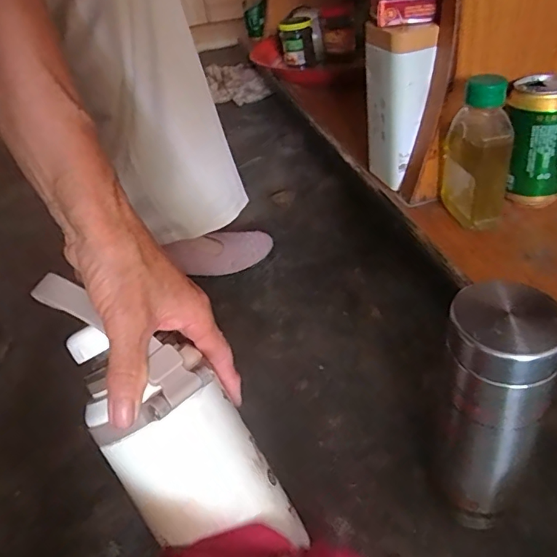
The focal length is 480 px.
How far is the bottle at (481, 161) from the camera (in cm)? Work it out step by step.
Endpoints: (490, 73), (465, 227)
Real size ≈ 14.4 cm
Apparent size = √((490 − 465)² + (227 − 73)²) = 156 px
Distance = focal length × real size / apparent size = 480 × 14.4 / 156 = 44.3 cm
